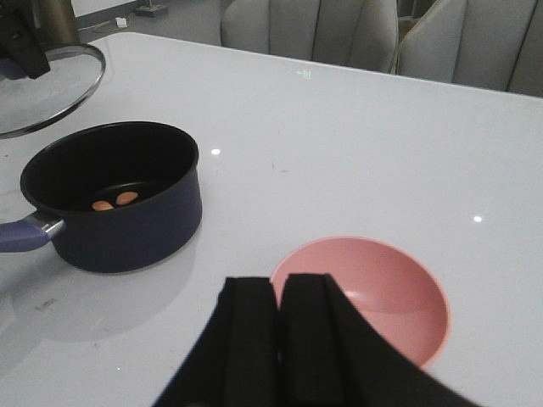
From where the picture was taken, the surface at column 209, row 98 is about 75cm away.
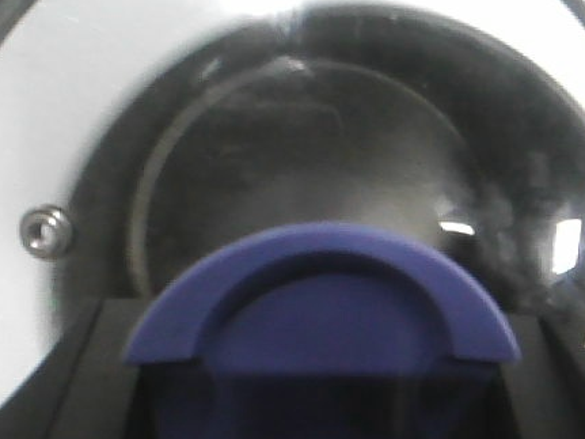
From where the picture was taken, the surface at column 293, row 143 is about 23cm away.
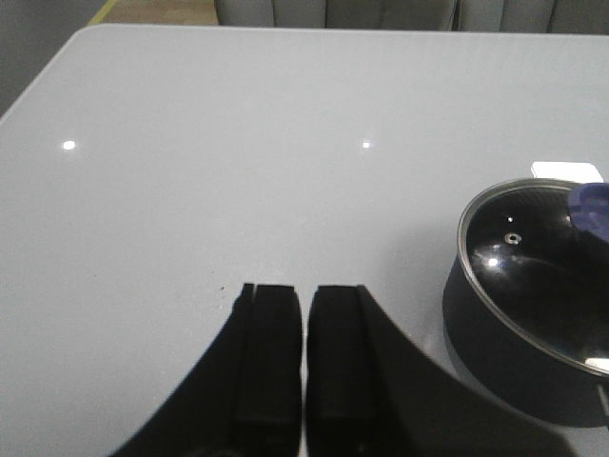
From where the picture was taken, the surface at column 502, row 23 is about 104cm away.
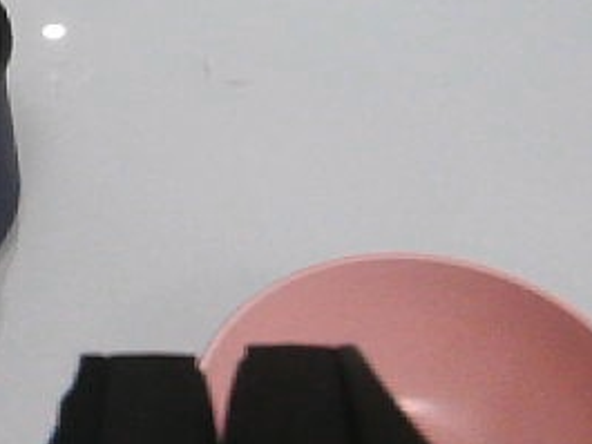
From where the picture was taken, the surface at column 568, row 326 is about 36cm away.
